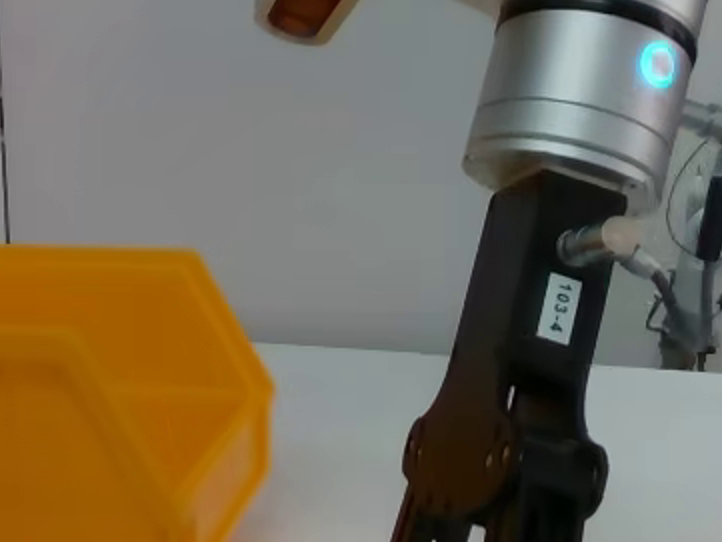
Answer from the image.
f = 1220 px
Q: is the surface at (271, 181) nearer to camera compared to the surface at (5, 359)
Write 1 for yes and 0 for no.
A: 0
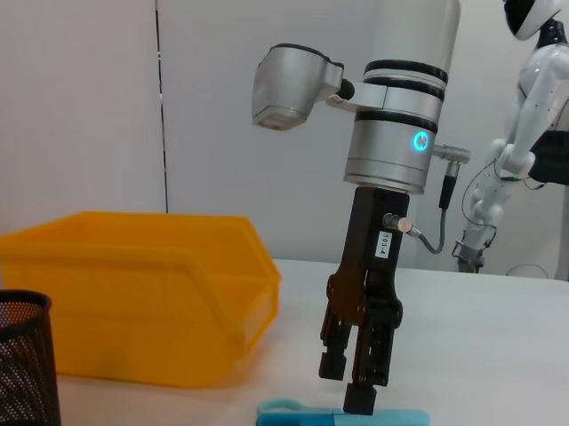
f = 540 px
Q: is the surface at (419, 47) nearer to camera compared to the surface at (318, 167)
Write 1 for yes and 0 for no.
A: 1
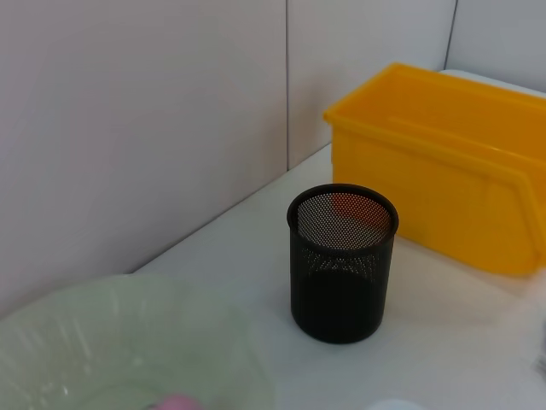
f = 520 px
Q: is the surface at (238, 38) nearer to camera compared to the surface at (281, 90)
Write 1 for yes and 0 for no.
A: 1
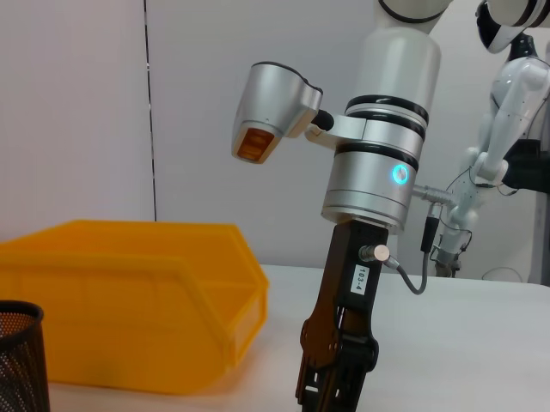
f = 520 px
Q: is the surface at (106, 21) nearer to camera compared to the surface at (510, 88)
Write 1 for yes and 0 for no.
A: 1
